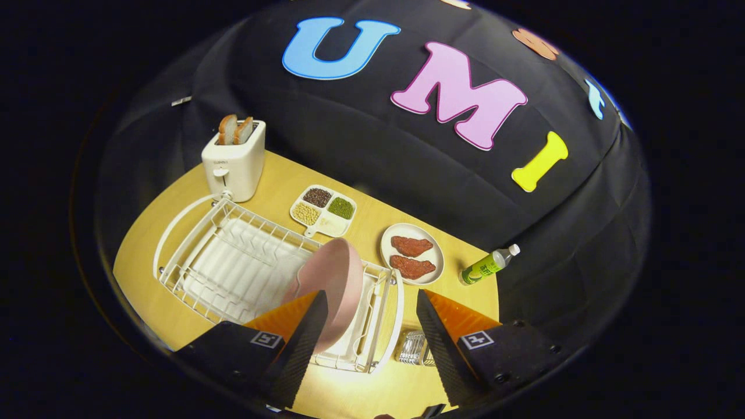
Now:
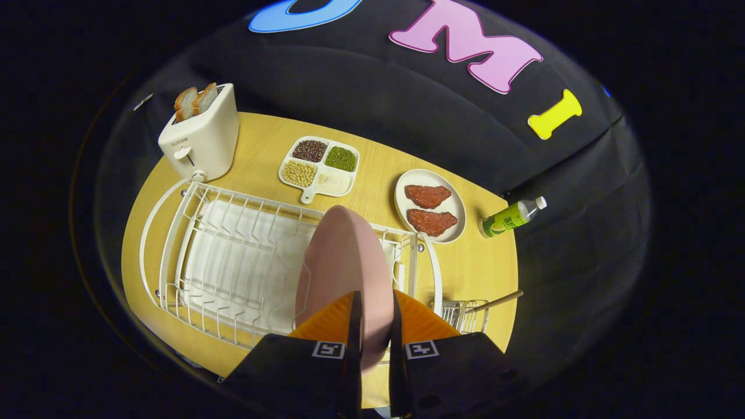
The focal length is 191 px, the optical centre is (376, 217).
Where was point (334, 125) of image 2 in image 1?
[340, 179]
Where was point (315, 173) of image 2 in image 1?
[319, 216]
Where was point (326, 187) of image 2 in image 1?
[325, 228]
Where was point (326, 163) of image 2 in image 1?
[328, 209]
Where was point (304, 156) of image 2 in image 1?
[312, 201]
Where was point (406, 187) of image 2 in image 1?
[392, 237]
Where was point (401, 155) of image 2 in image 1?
[393, 211]
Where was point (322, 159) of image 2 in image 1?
[326, 206]
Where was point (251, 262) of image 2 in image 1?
[253, 271]
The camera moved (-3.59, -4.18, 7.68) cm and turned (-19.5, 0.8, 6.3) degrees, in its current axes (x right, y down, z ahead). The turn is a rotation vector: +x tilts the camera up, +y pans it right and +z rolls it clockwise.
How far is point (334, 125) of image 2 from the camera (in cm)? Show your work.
Match in image 1: (340, 179)
Lens distortion: too large to triangulate
Estimated depth ≈ 48.8 cm
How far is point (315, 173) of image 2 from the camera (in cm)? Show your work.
Match in image 1: (319, 216)
Lens distortion: too large to triangulate
Estimated depth ≈ 36.3 cm
